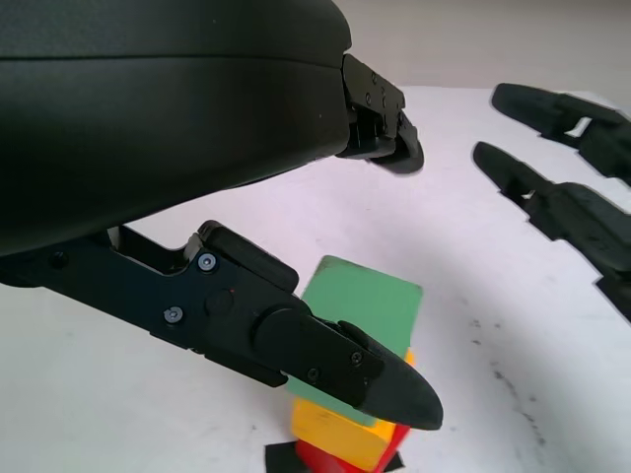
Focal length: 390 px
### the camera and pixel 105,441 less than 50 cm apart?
yes

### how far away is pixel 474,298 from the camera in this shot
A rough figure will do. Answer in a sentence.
The camera sees pixel 474,298 at a depth of 32 cm.

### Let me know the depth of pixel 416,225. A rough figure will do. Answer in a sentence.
Pixel 416,225 has a depth from the camera of 36 cm.

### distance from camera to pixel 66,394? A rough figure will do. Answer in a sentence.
Pixel 66,394 has a depth from the camera of 25 cm.

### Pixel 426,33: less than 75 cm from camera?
yes

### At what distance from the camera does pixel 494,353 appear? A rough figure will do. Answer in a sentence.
Pixel 494,353 is at a depth of 29 cm.

